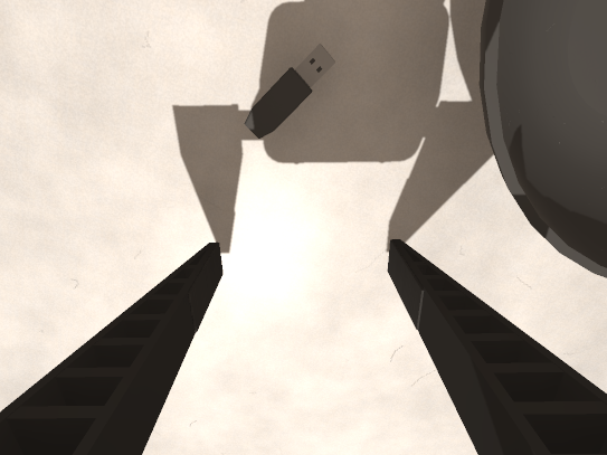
1. Estimate the distance between the camera and point (25, 22). (Unit: centimeters)
~11 cm
2. Tell me the distance from the viewpoint to the plug at (288, 93). (Unit: centimeters)
~10 cm
3. Next, the distance between the plug at (288, 93) and point (69, 120). (Unit: centimeters)
~9 cm
4. In the actual world, point (25, 22) is how far from point (193, 8)? (Unit: centimeters)
~6 cm
5. Looking at this photo, what's the depth of point (193, 8)? (Unit: centimeters)
~10 cm
